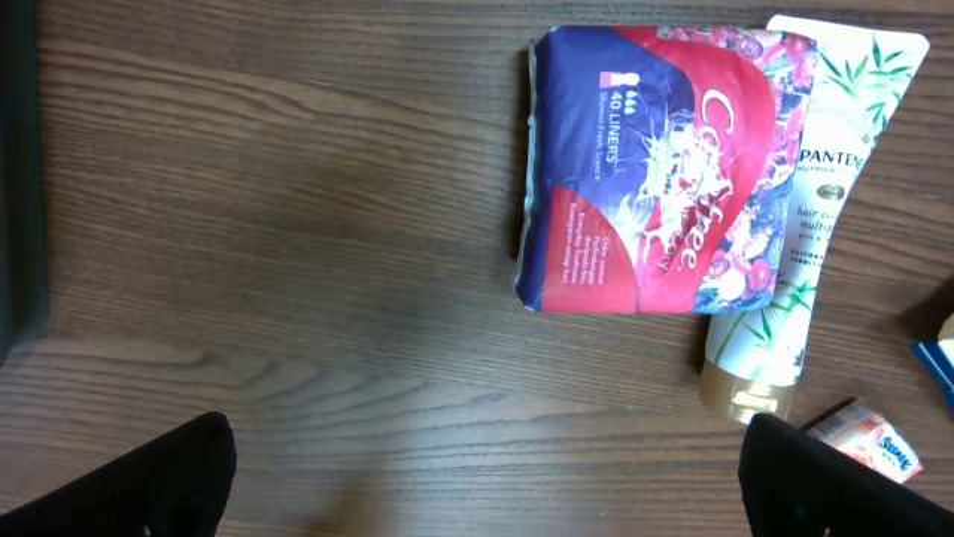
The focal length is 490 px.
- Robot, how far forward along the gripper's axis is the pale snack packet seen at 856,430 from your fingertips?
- 0.156 meters
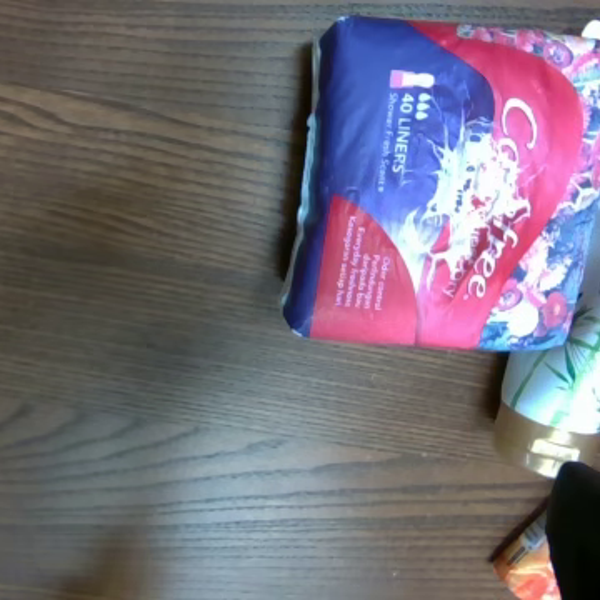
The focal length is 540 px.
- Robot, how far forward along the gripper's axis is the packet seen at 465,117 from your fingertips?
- 0.148 meters
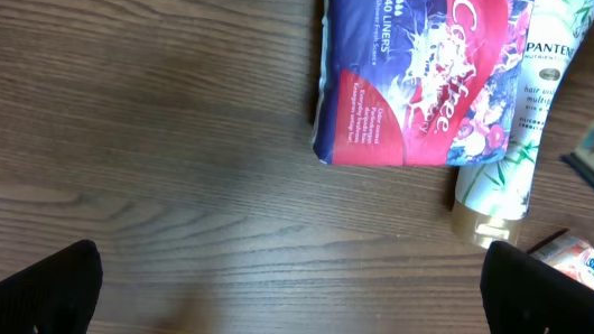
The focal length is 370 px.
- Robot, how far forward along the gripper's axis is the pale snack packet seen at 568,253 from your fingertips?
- 0.156 meters
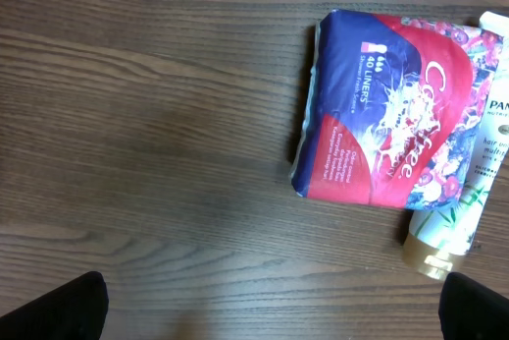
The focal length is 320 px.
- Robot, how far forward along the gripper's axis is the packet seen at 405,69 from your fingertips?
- 0.148 meters
